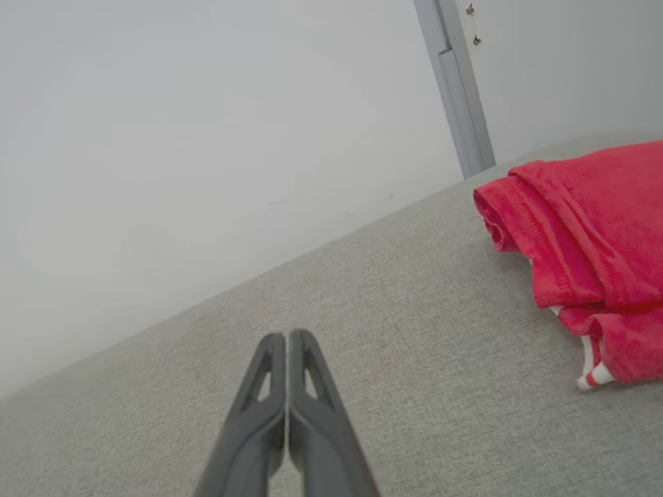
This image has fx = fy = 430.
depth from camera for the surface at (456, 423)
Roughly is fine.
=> 9 inches
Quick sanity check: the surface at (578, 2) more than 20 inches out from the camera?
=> Yep
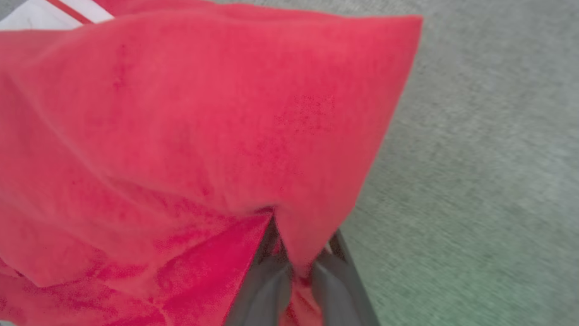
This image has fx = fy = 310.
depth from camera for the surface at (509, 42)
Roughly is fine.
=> 5 inches
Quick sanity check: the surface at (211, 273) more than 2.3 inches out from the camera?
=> Yep
